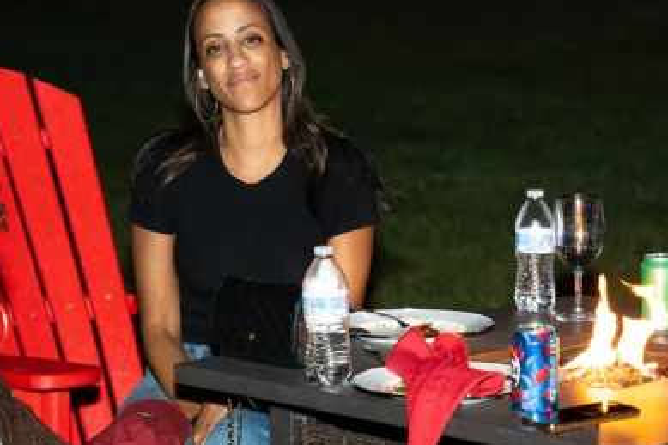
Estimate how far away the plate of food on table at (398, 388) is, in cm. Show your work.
Edge pixels: (351, 380), (508, 379)
Actual size ~ 31.0 cm
Size in the image = sqrt((508 - 351)**2 + (380 - 379)**2) = 157 px
Focal length ~ 2090 px
Depth = focal length * actual size / size in the image = 2090 * 31.0 / 157 = 412.7 cm
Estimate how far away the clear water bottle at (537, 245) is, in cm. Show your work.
Edge pixels: (535, 188), (534, 314)
Actual size ~ 30.1 cm
Size in the image = sqrt((535 - 534)**2 + (314 - 188)**2) = 126 px
Depth = focal length * actual size / size in the image = 2090 * 30.1 / 126 = 499.3 cm
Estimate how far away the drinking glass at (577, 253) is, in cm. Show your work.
Edge pixels: (578, 192), (584, 321)
Actual size ~ 31.1 cm
Size in the image = sqrt((584 - 578)**2 + (321 - 192)**2) = 129 px
Depth = focal length * actual size / size in the image = 2090 * 31.1 / 129 = 503.9 cm
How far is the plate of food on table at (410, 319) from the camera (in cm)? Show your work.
Edge pixels: (348, 326), (491, 318)
Actual size ~ 32.3 cm
Size in the image = sqrt((491 - 348)**2 + (326 - 318)**2) = 143 px
Depth = focal length * actual size / size in the image = 2090 * 32.3 / 143 = 472.1 cm
